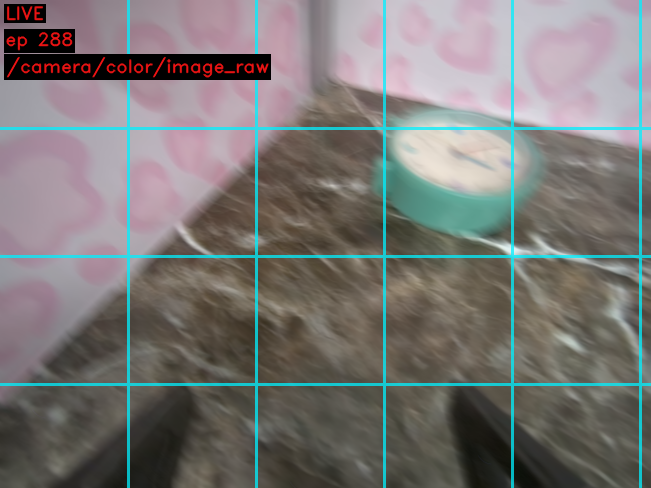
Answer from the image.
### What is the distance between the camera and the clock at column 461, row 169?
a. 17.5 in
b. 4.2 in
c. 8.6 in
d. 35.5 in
c

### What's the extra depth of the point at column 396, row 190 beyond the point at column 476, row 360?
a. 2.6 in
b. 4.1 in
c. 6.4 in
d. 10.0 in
a

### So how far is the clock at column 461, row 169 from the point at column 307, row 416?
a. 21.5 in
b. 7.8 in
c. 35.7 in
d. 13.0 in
b

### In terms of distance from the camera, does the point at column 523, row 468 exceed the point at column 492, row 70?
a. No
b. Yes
a

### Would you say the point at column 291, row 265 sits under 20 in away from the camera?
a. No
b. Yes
b

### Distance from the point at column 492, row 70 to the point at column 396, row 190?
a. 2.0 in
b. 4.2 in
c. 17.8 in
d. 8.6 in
d

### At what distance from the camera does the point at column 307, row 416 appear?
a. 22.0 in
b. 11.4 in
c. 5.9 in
c

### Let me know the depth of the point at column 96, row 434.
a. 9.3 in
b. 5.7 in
b

